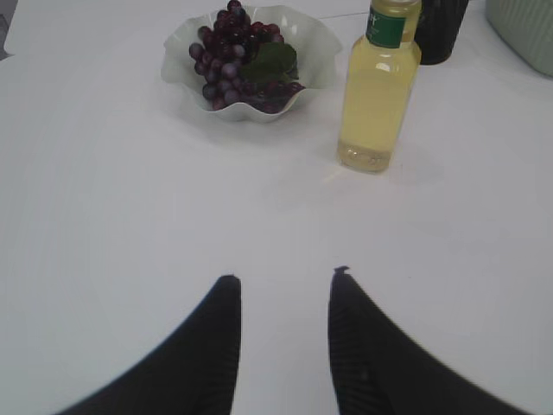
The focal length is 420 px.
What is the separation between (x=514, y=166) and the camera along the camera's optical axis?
1.513 feet

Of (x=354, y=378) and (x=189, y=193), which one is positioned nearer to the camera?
(x=354, y=378)

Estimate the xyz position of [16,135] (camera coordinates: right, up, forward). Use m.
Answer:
(-0.307, 0.069, 0.507)

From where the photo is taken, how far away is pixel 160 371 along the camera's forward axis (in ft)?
0.240

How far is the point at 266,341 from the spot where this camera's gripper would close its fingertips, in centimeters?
24.6

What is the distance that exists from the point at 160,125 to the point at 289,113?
15.7 cm

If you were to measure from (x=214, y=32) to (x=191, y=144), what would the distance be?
0.462 feet

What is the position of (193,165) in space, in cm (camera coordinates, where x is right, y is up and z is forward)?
(-9.3, 3.1, 47.2)

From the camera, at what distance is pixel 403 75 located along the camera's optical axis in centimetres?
36.3

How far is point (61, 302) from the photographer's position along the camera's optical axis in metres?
0.375

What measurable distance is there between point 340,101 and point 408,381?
19.33 inches

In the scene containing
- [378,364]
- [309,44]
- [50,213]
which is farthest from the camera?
[309,44]

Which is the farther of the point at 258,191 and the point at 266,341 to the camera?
the point at 258,191

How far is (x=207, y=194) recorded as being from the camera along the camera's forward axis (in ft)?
1.466

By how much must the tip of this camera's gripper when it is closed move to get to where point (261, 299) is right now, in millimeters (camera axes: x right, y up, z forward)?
(-16, -61, 251)

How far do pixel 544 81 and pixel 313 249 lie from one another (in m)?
0.392

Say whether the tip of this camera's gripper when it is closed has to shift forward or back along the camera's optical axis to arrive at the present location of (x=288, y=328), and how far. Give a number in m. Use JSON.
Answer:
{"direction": "forward", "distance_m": 0.235}

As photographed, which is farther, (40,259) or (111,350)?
(40,259)

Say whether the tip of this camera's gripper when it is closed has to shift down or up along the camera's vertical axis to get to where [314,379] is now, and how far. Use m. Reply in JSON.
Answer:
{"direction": "down", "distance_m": 0.111}

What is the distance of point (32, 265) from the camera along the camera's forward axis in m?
0.397

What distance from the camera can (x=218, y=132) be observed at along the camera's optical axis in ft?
1.654

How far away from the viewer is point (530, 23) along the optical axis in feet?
1.760

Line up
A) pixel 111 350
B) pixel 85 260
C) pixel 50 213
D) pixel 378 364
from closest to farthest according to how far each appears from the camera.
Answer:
pixel 378 364
pixel 111 350
pixel 85 260
pixel 50 213

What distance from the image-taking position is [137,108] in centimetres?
53.3

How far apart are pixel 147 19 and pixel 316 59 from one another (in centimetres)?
29.6

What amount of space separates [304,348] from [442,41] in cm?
43.0

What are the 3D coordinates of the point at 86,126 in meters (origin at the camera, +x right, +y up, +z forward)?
(-0.228, 0.081, 0.515)
